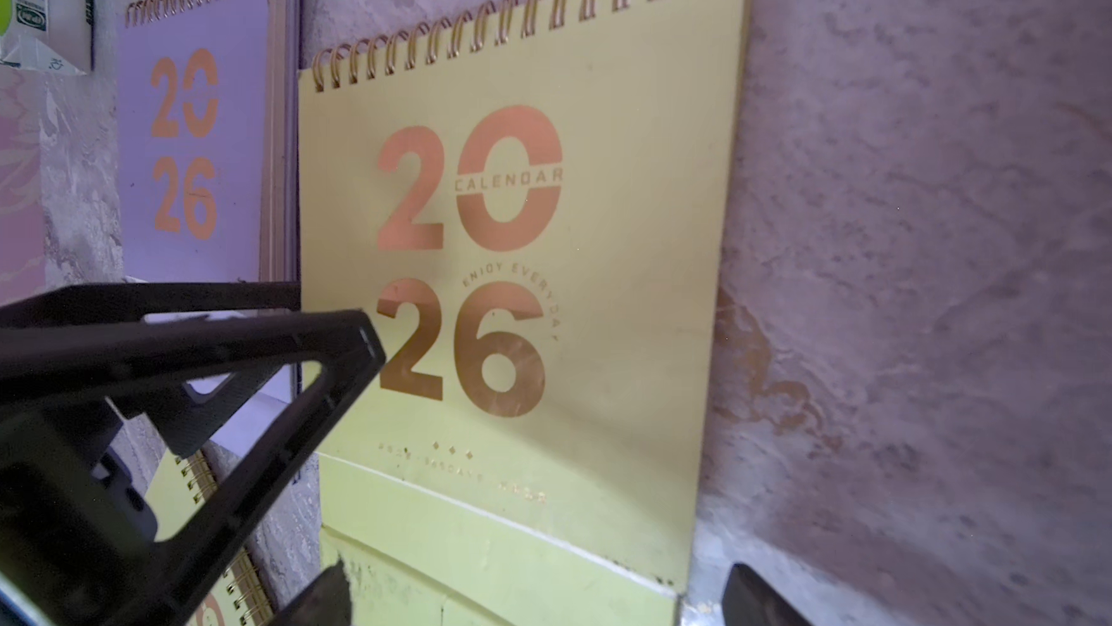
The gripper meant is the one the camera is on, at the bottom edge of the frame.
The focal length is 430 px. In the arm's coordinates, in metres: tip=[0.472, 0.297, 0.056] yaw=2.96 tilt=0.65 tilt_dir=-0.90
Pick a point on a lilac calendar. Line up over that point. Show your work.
Lilac calendar: pixel (192, 146)
Spot straight below the gripper: (574, 546)
Offset right in the picture ≈ -0.203 m
Offset up in the picture ≈ 0.133 m
Picture right, in the arm's axes = (cos(yaw), sin(yaw)) = (cos(2.96), sin(2.96)) = (-0.984, 0.181)
Picture up, in the arm's axes = (-sin(yaw), cos(yaw)) = (-0.181, -0.984)
Move = offset right × picture right + offset up × picture up = -0.203 × (-0.984, 0.181) + 0.133 × (-0.181, -0.984) = (0.176, -0.168) m
Target = tip + move = (0.472, 0.297) + (0.176, -0.168) = (0.648, 0.129) m
Distance to move = √(0.176² + (-0.168)²) = 0.243 m
Lined up before the move (within 0.02 m)? 0.243 ≥ 0.02, so no
